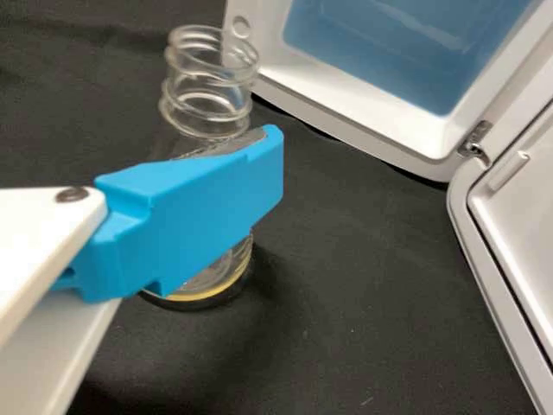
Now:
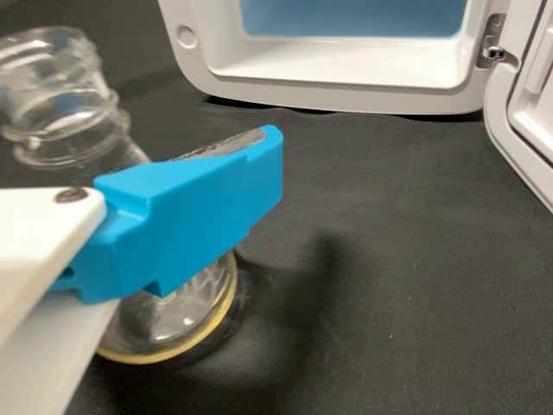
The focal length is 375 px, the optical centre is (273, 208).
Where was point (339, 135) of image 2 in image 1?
[338, 161]
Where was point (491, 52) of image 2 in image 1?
[472, 147]
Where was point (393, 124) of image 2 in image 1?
[381, 168]
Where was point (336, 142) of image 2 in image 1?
[336, 167]
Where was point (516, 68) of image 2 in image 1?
[486, 166]
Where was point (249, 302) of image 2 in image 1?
[250, 275]
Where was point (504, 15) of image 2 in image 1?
[490, 124]
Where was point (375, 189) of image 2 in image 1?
[359, 217]
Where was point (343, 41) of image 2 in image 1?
[360, 83]
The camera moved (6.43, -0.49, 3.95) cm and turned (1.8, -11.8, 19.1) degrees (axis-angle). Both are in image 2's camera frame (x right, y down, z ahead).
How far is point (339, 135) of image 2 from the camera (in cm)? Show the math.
Same point in image 1: (338, 161)
Lens distortion: small
With the camera's turn undone = (338, 161) rotated by (-1.8, 11.8, -19.1) degrees = (401, 138)
Parallax in x = 401 - 339 = 62 px
Pixels from centre = 401 - 273 = 128 px
Depth = (focal length * move right - pixels from centre * move ahead) / parallax = (375 * 6.43 - 128 * 3.95) / 62 = (2411.25 - 505.6) / 62 = 1905.65 / 62 = 30.7 cm
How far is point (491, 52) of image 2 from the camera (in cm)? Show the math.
Same point in image 1: (472, 147)
Lens distortion: small
With the camera's turn undone = (472, 147) rotated by (-1.8, 11.8, -19.1) degrees = (546, 68)
Parallax in x = 546 - 491 = 55 px
Pixels from centre = 546 - 273 = 273 px
Depth = (focal length * move right - pixels from centre * move ahead) / parallax = (375 * 6.43 - 273 * 3.95) / 55 = (2411.25 - 1078.35) / 55 = 1332.9 / 55 = 24.2 cm
